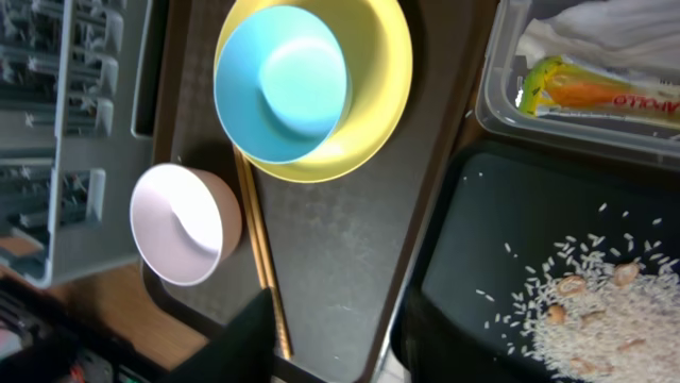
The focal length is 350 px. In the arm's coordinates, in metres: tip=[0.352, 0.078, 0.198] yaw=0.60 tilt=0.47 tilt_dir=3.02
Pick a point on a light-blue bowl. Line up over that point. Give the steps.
Light-blue bowl: pixel (282, 78)
Where the gripper would land: (427, 204)
Offset right in the image ~ -0.133 m
Offset up in the image ~ 0.109 m
Image right, in the arm's axes = (cos(yaw), sin(yaw)) = (cos(0.60), sin(0.60)) = (0.825, 0.565)
Image up, in the arm's axes = (-sin(yaw), cos(yaw)) = (-0.565, 0.825)
Move = offset right * image right + offset up * image up = -0.133 * (0.825, 0.565) + 0.109 * (-0.565, 0.825) = (-0.171, 0.015) m
New position = tip + move = (0.352, 0.078) + (-0.171, 0.015) = (0.181, 0.093) m
Length of the move = sqrt((-0.171)**2 + 0.015**2) = 0.172 m
Lined up before moving (within 0.02 m)? 0.172 >= 0.02, so no
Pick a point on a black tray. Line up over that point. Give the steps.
Black tray: pixel (537, 195)
Where the gripper would land: (427, 204)
Offset right in the image ~ 0.078 m
Offset up in the image ~ 0.012 m
Image right, in the arm's axes = (cos(yaw), sin(yaw)) = (cos(0.60), sin(0.60)) = (0.825, 0.565)
Image up, in the arm's axes = (-sin(yaw), cos(yaw)) = (-0.565, 0.825)
Move = offset right * image right + offset up * image up = 0.078 * (0.825, 0.565) + 0.012 * (-0.565, 0.825) = (0.058, 0.054) m
New position = tip + move = (0.352, 0.078) + (0.058, 0.054) = (0.410, 0.132) m
Length of the move = sqrt(0.058**2 + 0.054**2) = 0.079 m
Lined up before moving (within 0.02 m)? 0.079 >= 0.02, so no
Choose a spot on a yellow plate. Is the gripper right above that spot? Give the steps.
Yellow plate: pixel (367, 21)
Where the gripper would land: (427, 204)
Offset right in the image ~ -0.052 m
Offset up in the image ~ 0.148 m
Image right, in the arm's axes = (cos(yaw), sin(yaw)) = (cos(0.60), sin(0.60)) = (0.825, 0.565)
Image up, in the arm's axes = (-sin(yaw), cos(yaw)) = (-0.565, 0.825)
Move = offset right * image right + offset up * image up = -0.052 * (0.825, 0.565) + 0.148 * (-0.565, 0.825) = (-0.127, 0.093) m
New position = tip + move = (0.352, 0.078) + (-0.127, 0.093) = (0.225, 0.171) m
Length of the move = sqrt((-0.127)**2 + 0.093**2) = 0.157 m
Lined up (within 0.02 m)? 0.157 >= 0.02, so no
